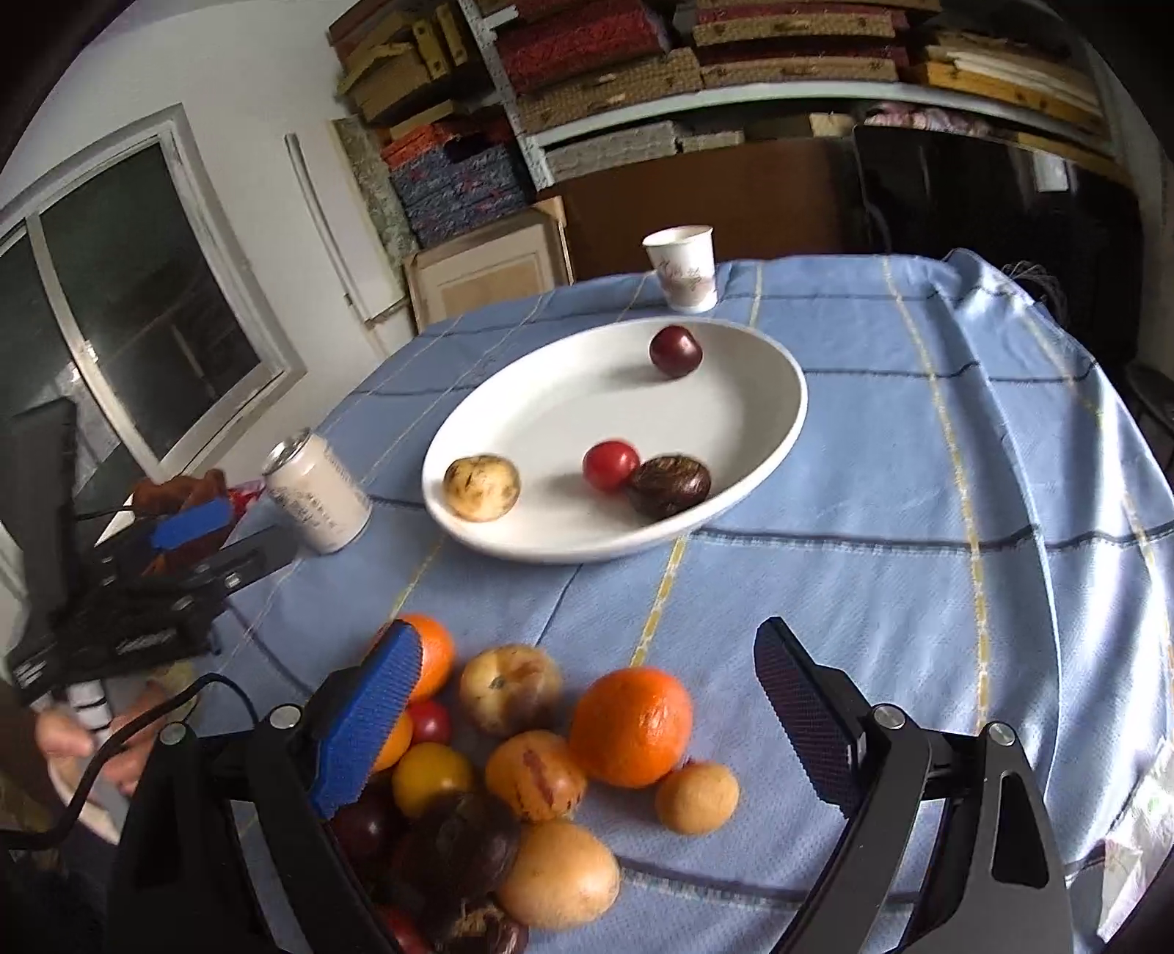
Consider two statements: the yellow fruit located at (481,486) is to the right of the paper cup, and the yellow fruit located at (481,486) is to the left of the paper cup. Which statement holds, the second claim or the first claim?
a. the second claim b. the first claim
a. the second claim
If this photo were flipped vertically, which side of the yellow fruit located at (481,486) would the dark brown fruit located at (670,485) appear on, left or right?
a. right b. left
a. right
